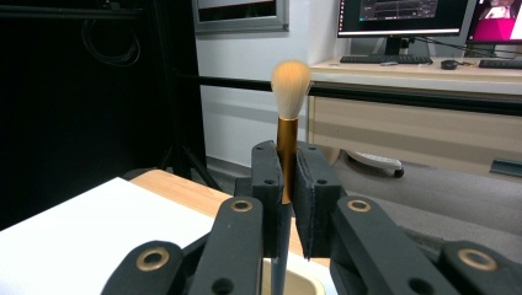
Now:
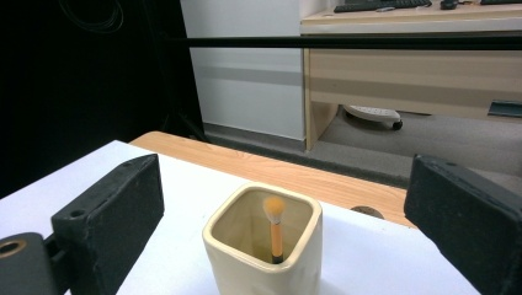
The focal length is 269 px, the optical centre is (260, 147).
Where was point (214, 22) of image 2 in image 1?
[226, 62]
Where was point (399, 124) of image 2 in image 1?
[400, 172]
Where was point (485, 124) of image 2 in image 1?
[487, 179]
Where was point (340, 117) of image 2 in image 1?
[342, 160]
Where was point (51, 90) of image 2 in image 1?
[61, 116]
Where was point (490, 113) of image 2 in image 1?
[492, 171]
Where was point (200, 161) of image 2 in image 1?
[200, 207]
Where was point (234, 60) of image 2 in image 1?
[241, 99]
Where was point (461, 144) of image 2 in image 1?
[463, 197]
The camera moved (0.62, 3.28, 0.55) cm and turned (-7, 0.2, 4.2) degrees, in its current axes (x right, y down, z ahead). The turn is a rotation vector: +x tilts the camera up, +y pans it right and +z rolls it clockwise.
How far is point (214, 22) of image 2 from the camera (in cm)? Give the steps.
In image 1: (226, 62)
Lens distortion: small
Corrected for the turn = (226, 62) rotated by (7, -0.2, -4.2) degrees = (216, 27)
Parallax in y = 27 - 22 = 5 px, too small to triangulate
Estimated depth ≈ 144.5 cm
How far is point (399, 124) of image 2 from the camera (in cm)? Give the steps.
In image 1: (400, 172)
Lens distortion: small
Corrected for the turn = (400, 172) rotated by (7, -0.2, -4.2) degrees = (399, 129)
Parallax in y = 129 - 124 = 5 px, too small to triangulate
Estimated depth ≈ 168.7 cm
